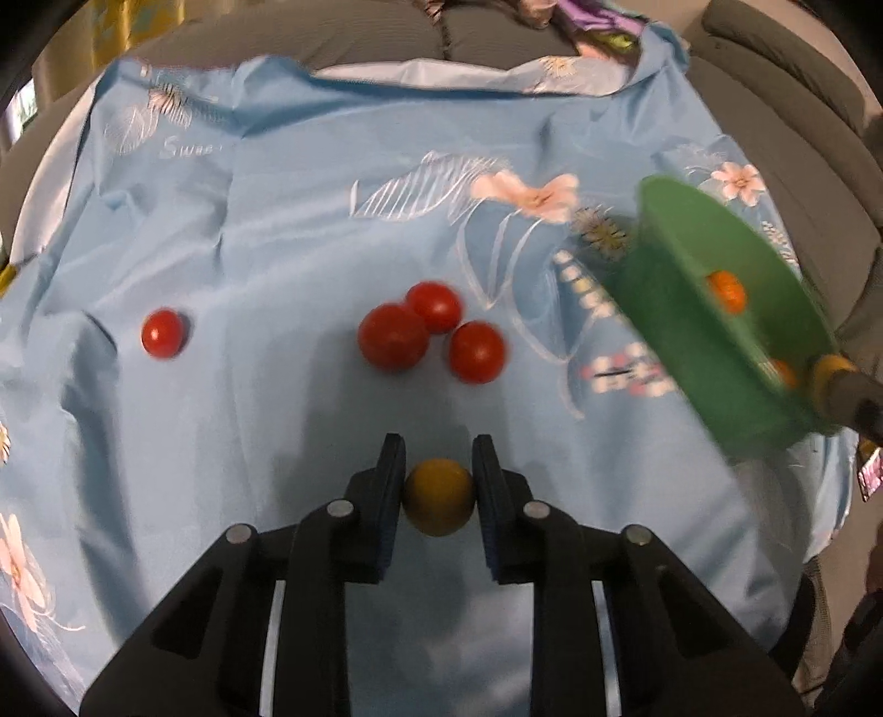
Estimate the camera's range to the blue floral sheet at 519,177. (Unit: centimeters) Somewhere near 25.8 cm.
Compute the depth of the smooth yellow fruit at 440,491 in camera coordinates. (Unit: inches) It's roughly 3.8 in from the lens.
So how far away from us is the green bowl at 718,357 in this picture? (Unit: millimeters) Around 107 mm.
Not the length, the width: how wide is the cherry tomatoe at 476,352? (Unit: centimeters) Just about 2.6 cm.
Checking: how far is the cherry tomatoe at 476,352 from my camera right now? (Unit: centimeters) Depth: 14.8 cm.
